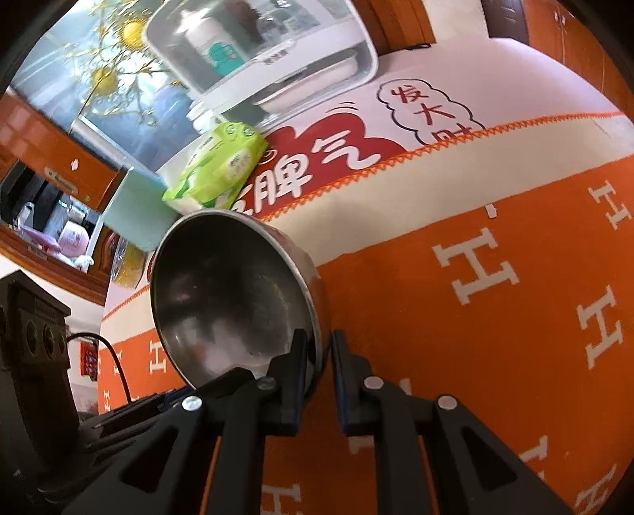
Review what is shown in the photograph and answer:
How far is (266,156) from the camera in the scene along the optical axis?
292 millimetres

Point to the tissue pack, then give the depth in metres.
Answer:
[222, 170], 0.246 metres

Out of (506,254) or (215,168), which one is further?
(215,168)

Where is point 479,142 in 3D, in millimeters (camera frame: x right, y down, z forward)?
(147, -119, 161)

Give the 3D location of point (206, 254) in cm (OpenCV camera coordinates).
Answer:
(-6.6, -1.1, 13.2)

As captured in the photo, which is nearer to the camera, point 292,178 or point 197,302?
point 197,302

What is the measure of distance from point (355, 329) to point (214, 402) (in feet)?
0.346

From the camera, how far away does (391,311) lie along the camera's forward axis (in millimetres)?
150

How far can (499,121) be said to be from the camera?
0.157 metres

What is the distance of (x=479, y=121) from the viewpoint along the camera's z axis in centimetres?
16.8

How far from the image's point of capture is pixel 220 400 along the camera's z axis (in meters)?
0.072

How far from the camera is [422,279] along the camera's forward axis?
0.148 m

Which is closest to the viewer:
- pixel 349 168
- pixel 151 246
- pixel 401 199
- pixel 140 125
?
pixel 401 199

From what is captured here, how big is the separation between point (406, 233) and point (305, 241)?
0.083 metres

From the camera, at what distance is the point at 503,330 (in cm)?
11.2

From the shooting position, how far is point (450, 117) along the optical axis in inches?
7.33

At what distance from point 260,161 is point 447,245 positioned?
258mm

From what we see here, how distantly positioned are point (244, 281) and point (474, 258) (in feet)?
0.485
